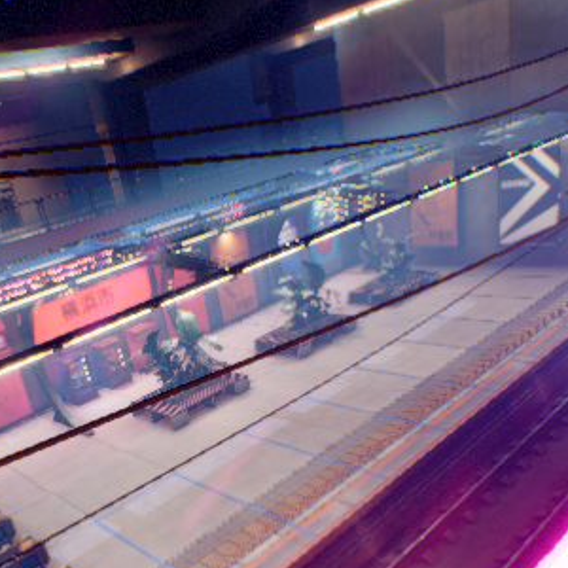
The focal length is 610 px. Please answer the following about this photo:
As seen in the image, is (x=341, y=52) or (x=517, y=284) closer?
(x=517, y=284)

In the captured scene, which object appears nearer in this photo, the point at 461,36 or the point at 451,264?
the point at 461,36

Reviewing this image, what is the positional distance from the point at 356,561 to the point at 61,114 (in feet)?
138

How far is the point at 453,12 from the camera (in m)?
33.4

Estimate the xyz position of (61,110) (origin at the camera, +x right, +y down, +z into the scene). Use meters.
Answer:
(-17.00, -12.74, 46.88)

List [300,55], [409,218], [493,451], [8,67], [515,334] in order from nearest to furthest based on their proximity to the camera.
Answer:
[493,451]
[515,334]
[8,67]
[409,218]
[300,55]

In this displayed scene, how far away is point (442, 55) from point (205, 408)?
21820 mm

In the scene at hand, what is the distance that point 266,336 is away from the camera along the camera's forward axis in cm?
2770

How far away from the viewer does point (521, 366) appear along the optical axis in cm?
2231

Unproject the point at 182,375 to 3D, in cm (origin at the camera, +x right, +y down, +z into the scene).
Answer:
(-381, 348, 2219)

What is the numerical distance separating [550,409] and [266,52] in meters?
32.6

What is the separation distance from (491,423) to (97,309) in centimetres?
1609

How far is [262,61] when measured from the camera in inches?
1843

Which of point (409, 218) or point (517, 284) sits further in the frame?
point (409, 218)

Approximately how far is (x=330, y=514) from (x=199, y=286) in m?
6.94

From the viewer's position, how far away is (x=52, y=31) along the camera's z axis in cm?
2389

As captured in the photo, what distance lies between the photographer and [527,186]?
32.2 metres

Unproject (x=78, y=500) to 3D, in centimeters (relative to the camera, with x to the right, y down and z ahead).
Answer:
(-627, 663, 1700)

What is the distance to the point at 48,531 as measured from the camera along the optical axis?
15577 mm

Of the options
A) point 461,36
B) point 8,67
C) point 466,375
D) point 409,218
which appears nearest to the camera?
point 466,375

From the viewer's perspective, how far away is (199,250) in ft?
101

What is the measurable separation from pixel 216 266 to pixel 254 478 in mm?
6921

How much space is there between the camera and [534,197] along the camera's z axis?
32.1m
